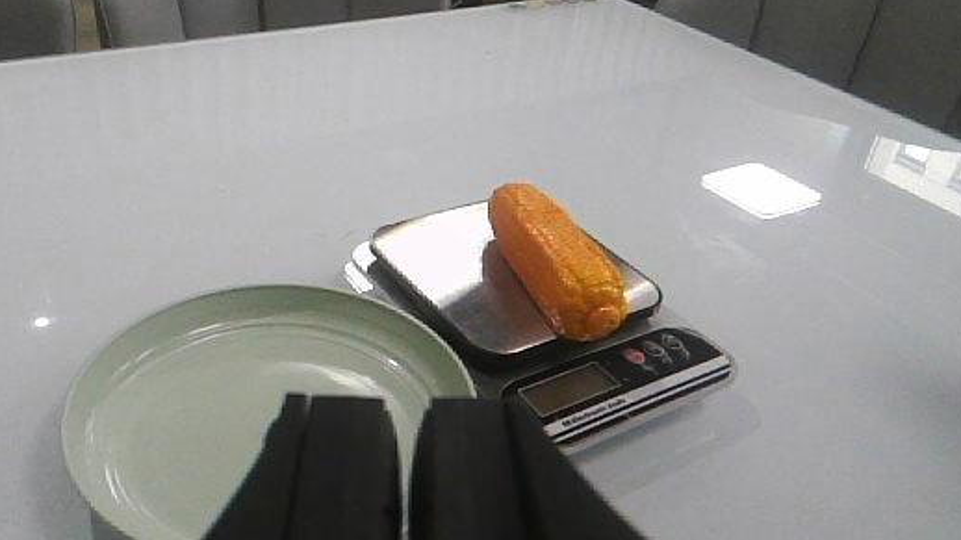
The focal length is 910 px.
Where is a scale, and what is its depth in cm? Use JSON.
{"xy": [438, 268], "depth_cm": 53.9}
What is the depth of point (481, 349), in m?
0.48
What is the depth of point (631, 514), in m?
0.44
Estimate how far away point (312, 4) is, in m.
1.29
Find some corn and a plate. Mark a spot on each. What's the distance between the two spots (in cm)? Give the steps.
Corn: pixel (570, 277), depth ≈ 47.7 cm
Plate: pixel (167, 418), depth ≈ 45.5 cm
Gap across the image ≈ 21.6 cm
Depth gap = 47.7 - 45.5 = 2.2 cm
Distance = √(gap across the image² + depth gap²) = √(21.6² + 2.2²) = 21.7 cm
